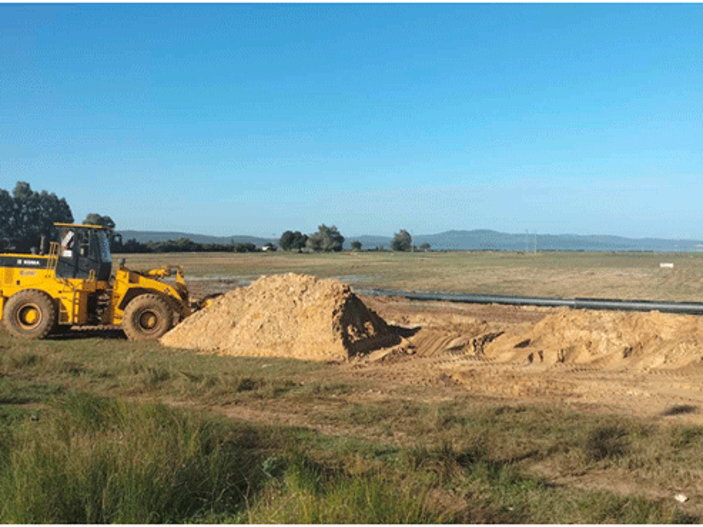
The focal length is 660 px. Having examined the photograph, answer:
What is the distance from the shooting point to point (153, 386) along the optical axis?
461 inches

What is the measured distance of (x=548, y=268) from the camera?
56479 mm

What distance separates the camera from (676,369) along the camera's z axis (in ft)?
43.4

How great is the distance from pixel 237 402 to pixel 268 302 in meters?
6.17

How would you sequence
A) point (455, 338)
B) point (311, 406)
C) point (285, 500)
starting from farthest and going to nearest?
point (455, 338), point (311, 406), point (285, 500)

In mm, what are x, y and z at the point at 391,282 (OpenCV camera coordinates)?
(2414, 1171, 40246)

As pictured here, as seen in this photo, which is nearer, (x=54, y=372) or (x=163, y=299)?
(x=54, y=372)

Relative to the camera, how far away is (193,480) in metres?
6.41

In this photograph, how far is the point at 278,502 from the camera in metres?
5.92

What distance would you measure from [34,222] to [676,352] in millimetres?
71923

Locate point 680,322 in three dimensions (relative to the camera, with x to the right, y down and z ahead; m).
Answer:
(7.22, 1.30, 14.68)

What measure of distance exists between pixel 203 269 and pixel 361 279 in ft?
56.5

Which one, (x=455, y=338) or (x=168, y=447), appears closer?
(x=168, y=447)

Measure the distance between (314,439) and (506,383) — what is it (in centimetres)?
501

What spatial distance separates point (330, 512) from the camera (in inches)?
204

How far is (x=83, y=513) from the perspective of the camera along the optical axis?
5738 millimetres

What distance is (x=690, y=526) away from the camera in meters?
5.94

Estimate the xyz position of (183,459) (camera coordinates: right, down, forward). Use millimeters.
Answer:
(-1697, 1977, 6650)

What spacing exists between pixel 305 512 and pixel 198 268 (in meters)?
51.9

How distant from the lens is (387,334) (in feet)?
54.9

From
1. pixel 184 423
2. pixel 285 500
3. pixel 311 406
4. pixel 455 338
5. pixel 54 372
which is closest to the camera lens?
pixel 285 500

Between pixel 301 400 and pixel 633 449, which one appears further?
pixel 301 400

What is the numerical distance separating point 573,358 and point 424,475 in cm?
881
